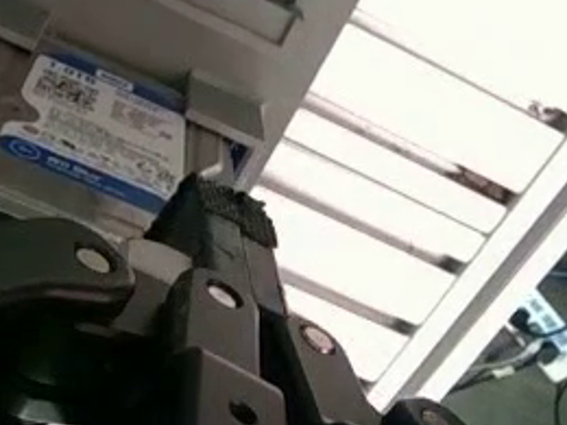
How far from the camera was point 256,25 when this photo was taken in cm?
34.4

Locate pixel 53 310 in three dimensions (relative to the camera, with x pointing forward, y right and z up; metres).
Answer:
(0.101, -0.028, -0.012)

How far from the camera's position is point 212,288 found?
125 millimetres

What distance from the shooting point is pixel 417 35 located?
0.37 m

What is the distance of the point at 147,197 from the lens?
26.3 cm

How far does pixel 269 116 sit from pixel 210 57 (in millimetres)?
36

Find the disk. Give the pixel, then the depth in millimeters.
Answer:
[90,134], 280 millimeters

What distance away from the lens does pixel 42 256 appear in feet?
0.34

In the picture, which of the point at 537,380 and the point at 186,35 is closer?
the point at 186,35

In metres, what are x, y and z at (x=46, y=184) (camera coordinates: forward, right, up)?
(0.238, -0.066, 0.008)

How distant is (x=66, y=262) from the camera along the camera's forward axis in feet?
0.35

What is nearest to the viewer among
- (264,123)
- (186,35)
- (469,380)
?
(186,35)

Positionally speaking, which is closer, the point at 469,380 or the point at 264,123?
the point at 264,123

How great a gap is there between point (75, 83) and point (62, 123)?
0.121ft

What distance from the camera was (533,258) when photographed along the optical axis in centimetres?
42.2

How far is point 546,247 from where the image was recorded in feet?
1.38

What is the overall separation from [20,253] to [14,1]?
25.8 cm

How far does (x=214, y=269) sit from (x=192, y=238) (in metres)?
0.01
